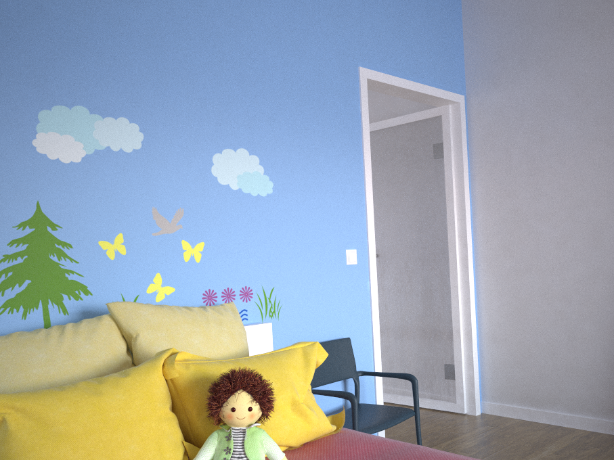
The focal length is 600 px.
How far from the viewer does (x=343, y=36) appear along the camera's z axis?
327 centimetres

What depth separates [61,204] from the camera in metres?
2.19

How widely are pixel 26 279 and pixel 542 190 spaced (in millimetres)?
2903

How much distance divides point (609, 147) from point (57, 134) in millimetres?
2855

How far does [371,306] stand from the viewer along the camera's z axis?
326 centimetres

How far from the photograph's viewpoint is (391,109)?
4.53 meters

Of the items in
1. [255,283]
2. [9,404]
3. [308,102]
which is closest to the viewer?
[9,404]

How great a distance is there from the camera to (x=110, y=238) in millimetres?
2300

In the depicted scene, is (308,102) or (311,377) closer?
(311,377)

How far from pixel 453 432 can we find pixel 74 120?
2.70 m

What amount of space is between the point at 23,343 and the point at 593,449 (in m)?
2.81

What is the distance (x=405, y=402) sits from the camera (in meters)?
4.23

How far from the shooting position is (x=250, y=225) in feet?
9.04

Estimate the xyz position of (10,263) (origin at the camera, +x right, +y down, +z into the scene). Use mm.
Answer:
(-1005, 115, 2056)

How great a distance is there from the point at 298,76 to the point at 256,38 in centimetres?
28

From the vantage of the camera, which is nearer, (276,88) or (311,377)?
(311,377)

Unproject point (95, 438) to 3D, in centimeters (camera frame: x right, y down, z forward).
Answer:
(-54, 53, 151)

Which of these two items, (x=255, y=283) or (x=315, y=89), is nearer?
(x=255, y=283)

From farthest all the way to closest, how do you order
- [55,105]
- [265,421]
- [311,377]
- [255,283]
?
[255,283]
[55,105]
[311,377]
[265,421]

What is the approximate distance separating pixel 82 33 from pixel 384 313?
2852mm

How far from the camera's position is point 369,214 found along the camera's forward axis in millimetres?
3293

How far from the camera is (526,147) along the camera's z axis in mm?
3733

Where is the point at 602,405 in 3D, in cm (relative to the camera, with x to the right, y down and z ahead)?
(170, 101, 337)
